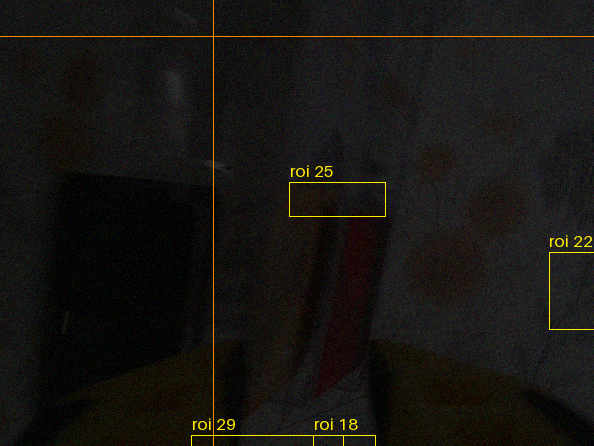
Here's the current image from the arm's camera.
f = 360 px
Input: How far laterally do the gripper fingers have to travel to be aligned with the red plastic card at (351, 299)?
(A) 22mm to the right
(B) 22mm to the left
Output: (A) 22mm to the right
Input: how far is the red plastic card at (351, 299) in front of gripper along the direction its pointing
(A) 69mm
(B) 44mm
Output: (A) 69mm
